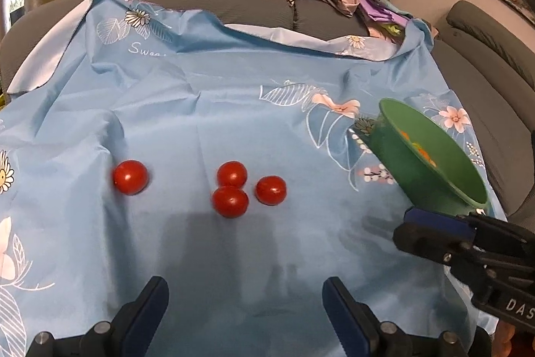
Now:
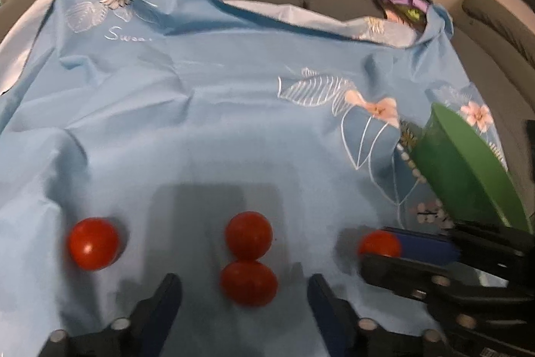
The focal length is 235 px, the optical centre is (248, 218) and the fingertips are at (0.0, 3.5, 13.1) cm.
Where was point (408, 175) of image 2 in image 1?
[356, 149]
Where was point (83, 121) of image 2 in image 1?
[121, 107]
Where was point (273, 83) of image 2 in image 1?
[256, 89]
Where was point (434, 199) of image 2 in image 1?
[378, 164]
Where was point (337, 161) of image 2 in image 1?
[303, 143]
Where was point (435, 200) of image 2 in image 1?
[379, 165]
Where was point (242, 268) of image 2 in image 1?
[226, 190]
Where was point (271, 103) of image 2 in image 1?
[255, 103]
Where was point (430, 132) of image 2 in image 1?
[377, 118]
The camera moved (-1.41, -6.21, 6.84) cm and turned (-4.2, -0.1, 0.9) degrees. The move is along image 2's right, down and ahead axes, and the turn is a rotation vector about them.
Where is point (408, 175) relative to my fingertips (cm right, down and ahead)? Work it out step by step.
Match in image 1: (356, 149)
Lens distortion: too large to triangulate
Depth by eye ≈ 17.1 cm
Right of the camera ≈ 14.3 cm
Down from the camera ≈ -3.8 cm
From the fingertips = (right, down, depth) - fingertips = (14.3, -3.8, 17.1) - (0.0, 3.5, 13.1) = (14.3, -7.3, 4.0) cm
Is that point where the fingertips would close? no
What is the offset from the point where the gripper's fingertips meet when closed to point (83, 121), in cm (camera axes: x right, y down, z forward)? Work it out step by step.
Match in image 1: (121, 107)
Lens distortion: too large to triangulate
Depth by eye ≈ 13.6 cm
Right of the camera ≈ -12.8 cm
Down from the camera ≈ -7.5 cm
From the fingertips = (right, down, depth) - fingertips = (-12.8, -7.5, 13.6) - (0.0, 3.5, 13.1) = (-12.8, -11.0, 0.5) cm
Is that point where the fingertips would close? no
